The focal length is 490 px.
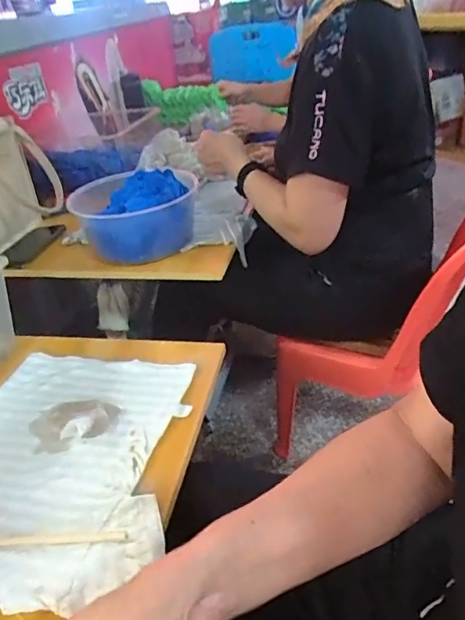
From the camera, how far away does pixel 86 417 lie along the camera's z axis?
55.7cm

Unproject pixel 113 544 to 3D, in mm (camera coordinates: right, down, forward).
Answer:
(-111, 218, 455)

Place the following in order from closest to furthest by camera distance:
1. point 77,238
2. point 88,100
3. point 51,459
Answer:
point 51,459, point 77,238, point 88,100

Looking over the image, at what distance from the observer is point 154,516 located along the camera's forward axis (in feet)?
1.551

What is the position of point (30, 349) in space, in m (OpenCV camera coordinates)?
(-0.298, 0.058, 0.725)

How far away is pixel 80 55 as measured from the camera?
1509mm

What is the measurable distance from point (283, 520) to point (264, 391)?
96.7cm

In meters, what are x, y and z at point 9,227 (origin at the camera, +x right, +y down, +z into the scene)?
(-0.445, -0.165, 0.976)

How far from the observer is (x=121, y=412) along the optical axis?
0.599m

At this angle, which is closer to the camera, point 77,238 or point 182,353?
point 182,353

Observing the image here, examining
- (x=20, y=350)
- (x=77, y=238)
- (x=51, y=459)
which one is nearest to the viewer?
(x=51, y=459)

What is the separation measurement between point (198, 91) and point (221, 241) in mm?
1143

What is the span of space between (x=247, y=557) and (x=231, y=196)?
2.705ft

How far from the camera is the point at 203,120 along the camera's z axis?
161.4cm

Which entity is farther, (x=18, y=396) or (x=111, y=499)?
(x=18, y=396)

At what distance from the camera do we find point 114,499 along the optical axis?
19.46 inches

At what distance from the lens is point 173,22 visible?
2325 mm

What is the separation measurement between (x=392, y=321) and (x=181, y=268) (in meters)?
0.409

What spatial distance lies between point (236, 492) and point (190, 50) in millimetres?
2140

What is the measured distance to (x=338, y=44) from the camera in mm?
669

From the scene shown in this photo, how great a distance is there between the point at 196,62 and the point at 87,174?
5.150 ft

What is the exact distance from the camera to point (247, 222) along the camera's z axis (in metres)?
0.941

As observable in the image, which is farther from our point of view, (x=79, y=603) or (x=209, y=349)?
(x=209, y=349)
